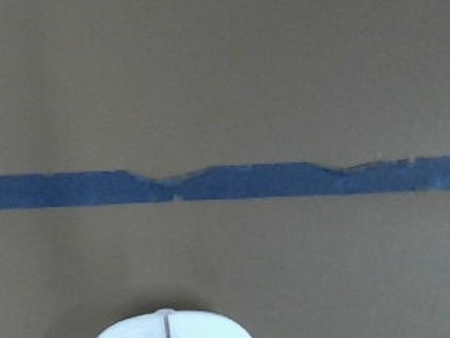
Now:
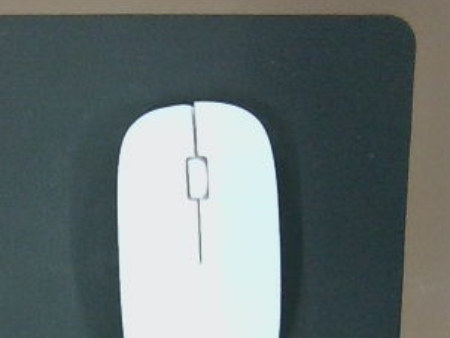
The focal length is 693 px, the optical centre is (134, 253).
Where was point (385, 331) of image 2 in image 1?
out of view
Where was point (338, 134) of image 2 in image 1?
out of view
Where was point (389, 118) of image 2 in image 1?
out of view
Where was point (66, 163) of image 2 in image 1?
out of view
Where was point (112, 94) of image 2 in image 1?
out of view
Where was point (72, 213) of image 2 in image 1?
out of view
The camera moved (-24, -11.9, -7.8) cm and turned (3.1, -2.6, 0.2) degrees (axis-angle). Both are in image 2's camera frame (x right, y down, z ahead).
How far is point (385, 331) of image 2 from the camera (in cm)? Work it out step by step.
Same point in image 1: out of view, so can't triangulate
Depth ~ 27.2 cm
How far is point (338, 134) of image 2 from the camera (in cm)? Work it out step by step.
Same point in image 1: out of view, so can't triangulate
Depth ~ 26.2 cm
